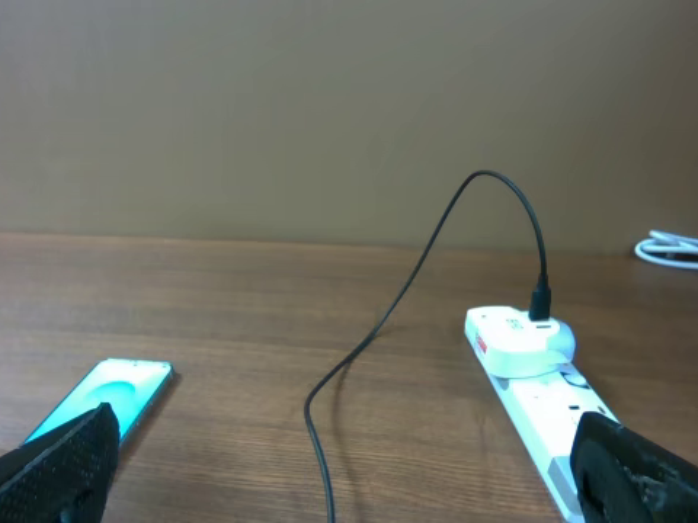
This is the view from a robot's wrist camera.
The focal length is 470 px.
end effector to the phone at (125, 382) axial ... 22.4 centimeters
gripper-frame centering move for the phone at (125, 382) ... 17.6 centimeters left and 17.2 centimeters down
